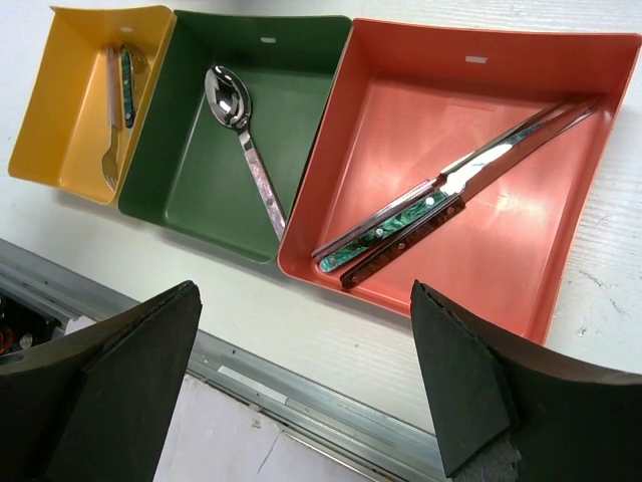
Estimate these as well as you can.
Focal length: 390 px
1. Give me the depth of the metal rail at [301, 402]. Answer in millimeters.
338 millimeters
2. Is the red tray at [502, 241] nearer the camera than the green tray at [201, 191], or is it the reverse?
the red tray
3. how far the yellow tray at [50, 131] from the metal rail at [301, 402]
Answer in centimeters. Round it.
43 centimeters
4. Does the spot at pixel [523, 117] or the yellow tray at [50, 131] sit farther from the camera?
the yellow tray at [50, 131]
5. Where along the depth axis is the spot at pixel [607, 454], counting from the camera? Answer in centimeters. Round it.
5 centimeters
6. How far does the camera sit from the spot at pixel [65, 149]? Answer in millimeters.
487 millimeters
